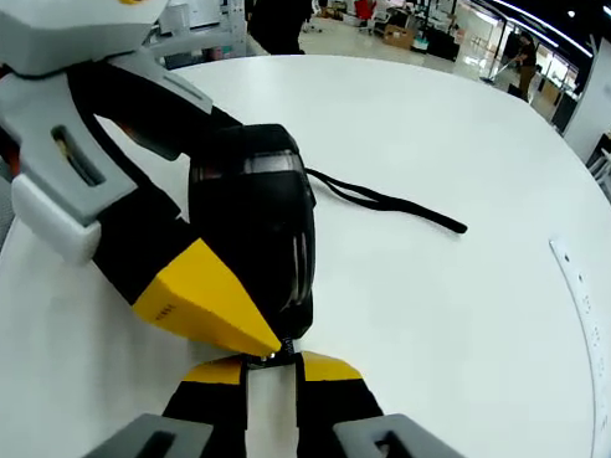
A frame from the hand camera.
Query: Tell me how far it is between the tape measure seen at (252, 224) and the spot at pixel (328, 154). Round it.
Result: 16 centimetres
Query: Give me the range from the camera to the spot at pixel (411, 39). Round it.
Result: 301 centimetres
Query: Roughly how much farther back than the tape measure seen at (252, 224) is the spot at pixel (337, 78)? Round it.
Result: 25 centimetres
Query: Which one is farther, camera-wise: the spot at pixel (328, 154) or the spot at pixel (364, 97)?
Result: The spot at pixel (364, 97)
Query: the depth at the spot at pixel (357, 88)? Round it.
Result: 32 centimetres
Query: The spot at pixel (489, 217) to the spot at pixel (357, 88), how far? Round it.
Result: 23 centimetres
